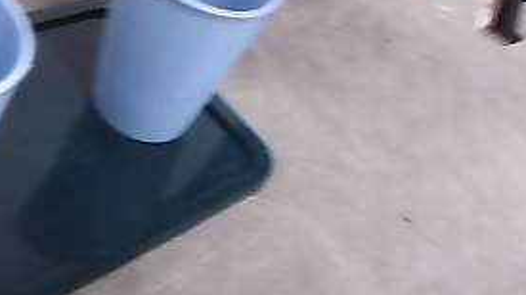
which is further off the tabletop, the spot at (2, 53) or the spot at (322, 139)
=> The spot at (2, 53).
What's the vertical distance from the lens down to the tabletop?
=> Approximately 13.3 inches.
